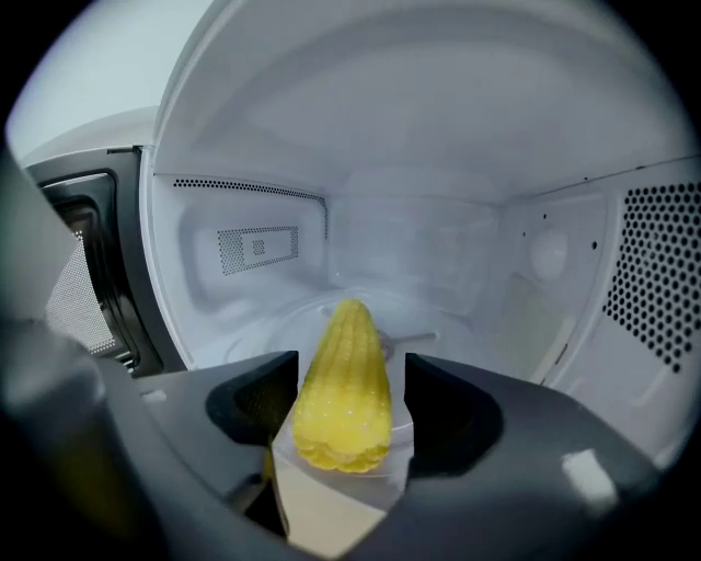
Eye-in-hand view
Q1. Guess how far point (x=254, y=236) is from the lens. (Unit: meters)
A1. Approx. 0.205 meters

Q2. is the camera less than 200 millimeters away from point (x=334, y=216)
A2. No

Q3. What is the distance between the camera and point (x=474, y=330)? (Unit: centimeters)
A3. Approx. 19.0 centimeters

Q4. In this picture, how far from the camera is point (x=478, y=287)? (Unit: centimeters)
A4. Approx. 20.3 centimeters

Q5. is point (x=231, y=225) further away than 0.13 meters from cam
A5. Yes

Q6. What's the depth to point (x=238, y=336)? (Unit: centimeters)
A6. Approx. 16.8 centimeters

